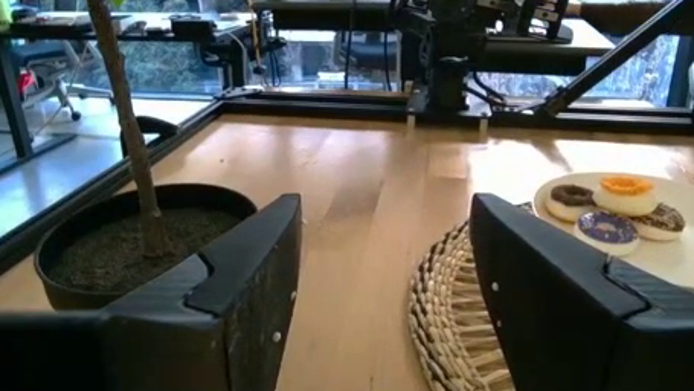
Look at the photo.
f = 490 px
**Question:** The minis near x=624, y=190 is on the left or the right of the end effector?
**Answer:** right

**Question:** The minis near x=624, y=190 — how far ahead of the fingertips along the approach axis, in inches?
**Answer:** 11.4in

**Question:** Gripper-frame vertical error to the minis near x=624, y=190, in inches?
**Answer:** down 5.5in

